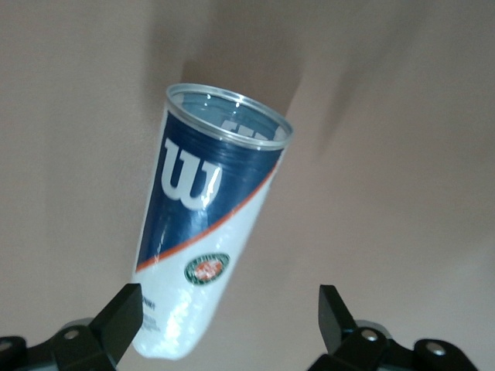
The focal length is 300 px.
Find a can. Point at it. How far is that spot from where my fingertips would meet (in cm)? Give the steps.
Where the fingertips would meet: pixel (231, 302), depth ≈ 16.4 cm
Can: pixel (224, 142), depth ≈ 13.9 cm
Ahead = object depth − fingertip depth = 13.9 − 16.4 = -2.5 cm
Right of the fingertips ≈ -0.1 cm
Down from the fingertips ≈ -8.4 cm
Distance = √(ahead² + right² + down²) = √((-2.5)² + (-0.1)² + (-8.4)²) = 8.8 cm
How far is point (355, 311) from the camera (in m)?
0.333
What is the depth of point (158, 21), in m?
0.173
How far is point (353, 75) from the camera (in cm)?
19.8
